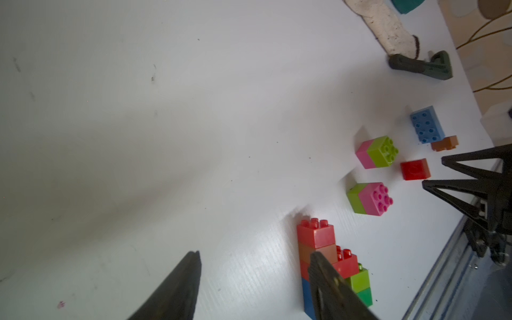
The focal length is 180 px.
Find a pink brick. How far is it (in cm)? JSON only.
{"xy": [367, 162], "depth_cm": 28.2}
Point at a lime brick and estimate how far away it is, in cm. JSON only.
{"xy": [383, 152], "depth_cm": 25.7}
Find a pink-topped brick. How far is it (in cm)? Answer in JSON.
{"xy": [374, 197], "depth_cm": 23.6}
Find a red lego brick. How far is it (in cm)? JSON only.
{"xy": [415, 170], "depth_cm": 31.8}
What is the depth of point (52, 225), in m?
0.140
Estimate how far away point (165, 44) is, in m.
0.194
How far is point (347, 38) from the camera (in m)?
0.321
